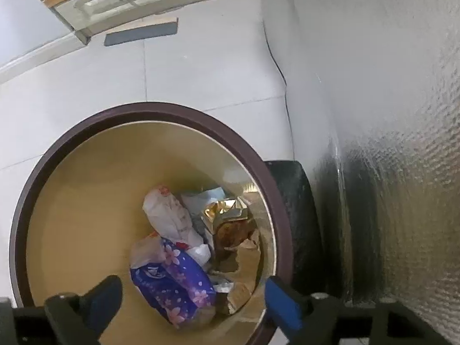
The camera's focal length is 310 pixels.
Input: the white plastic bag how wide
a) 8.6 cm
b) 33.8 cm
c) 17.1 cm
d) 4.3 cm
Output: d) 4.3 cm
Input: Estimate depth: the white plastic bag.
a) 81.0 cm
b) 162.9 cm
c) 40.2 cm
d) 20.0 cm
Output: c) 40.2 cm
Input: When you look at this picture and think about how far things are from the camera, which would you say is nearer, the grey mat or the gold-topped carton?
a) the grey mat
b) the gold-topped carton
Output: b) the gold-topped carton
